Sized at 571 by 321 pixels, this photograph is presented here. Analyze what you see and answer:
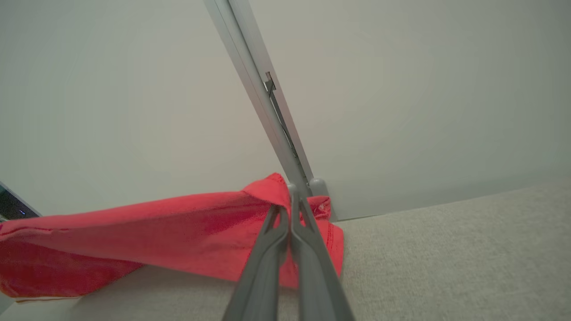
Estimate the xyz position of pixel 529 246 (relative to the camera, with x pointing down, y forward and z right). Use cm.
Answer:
(5.2, 15.8, 18.6)

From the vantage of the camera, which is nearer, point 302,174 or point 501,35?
point 501,35

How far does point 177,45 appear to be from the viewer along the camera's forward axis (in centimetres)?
41.9

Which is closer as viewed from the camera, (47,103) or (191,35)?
(191,35)

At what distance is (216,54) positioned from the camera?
0.421 metres

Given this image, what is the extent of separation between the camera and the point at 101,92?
0.499 meters

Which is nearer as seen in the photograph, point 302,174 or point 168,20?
point 168,20

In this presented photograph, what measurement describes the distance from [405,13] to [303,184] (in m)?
0.393

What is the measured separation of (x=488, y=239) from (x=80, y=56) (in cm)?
73.9

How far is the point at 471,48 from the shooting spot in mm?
350

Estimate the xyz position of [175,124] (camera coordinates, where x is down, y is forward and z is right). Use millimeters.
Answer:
(-129, 525, -262)

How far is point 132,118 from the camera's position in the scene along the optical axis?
0.531 metres

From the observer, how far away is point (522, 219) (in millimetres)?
180

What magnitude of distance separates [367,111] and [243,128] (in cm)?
27.1

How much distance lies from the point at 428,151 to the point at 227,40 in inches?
18.35

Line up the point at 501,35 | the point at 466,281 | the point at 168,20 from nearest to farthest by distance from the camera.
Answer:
1. the point at 466,281
2. the point at 501,35
3. the point at 168,20

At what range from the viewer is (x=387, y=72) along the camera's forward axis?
39.4 cm

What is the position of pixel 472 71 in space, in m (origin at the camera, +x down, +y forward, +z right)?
(-0.186, 0.369, 0.323)

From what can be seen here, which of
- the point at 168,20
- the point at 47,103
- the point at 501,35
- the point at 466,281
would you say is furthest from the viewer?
the point at 47,103

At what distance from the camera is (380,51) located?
1.239ft

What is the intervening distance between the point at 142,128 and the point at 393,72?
0.575 m

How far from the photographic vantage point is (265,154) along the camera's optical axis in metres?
0.542

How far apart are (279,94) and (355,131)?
17.7 centimetres
